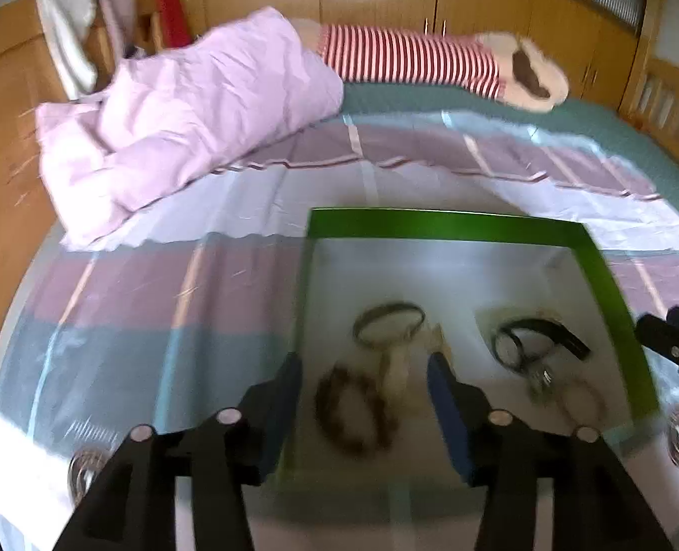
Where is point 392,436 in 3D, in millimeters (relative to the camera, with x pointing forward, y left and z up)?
(203, -37, -119)

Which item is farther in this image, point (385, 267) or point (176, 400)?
point (385, 267)

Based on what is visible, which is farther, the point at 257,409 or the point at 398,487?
the point at 398,487

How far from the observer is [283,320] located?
0.272m

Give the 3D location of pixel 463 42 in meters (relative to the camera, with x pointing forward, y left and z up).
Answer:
(0.672, -0.355, 0.705)

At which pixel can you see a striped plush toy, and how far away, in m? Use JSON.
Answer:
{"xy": [413, 60], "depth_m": 0.678}

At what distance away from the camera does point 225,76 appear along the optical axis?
0.400 meters

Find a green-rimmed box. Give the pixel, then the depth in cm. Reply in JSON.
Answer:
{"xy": [443, 225], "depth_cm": 25.9}

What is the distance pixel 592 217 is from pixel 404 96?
1.674 feet

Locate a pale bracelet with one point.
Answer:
(586, 403)

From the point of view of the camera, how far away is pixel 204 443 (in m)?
0.065

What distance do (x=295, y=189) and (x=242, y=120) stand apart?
150 millimetres

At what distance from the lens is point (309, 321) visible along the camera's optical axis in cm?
26.8

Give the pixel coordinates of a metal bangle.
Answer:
(388, 319)

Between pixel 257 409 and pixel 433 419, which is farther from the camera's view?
pixel 433 419

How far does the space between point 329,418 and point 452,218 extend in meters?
0.193

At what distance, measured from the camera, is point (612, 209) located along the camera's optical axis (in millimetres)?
376

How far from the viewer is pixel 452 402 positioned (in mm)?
83

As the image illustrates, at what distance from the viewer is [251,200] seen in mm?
385

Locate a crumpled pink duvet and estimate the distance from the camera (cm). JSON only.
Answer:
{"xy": [188, 123], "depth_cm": 37.2}

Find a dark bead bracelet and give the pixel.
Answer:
[351, 416]

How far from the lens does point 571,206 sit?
0.376 metres

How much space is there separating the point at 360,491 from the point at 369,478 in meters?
0.012
